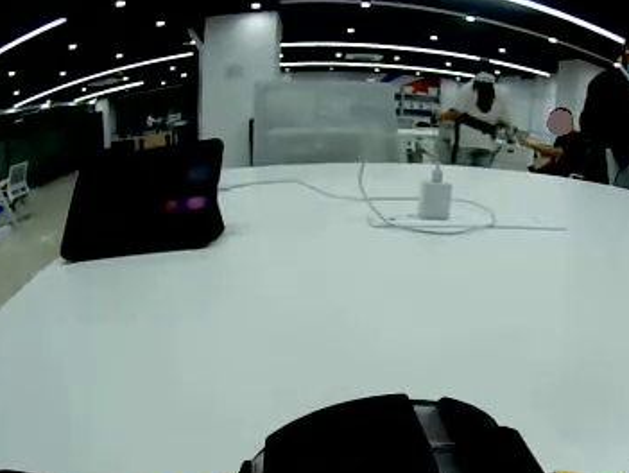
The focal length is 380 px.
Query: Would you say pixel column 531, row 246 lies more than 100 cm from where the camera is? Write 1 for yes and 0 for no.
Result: 0
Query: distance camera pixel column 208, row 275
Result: approx. 37.8 cm
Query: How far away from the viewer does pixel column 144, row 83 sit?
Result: approx. 499.6 cm
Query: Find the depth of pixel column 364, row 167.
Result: approx. 105.2 cm
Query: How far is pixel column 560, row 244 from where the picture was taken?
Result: approx. 44.8 cm
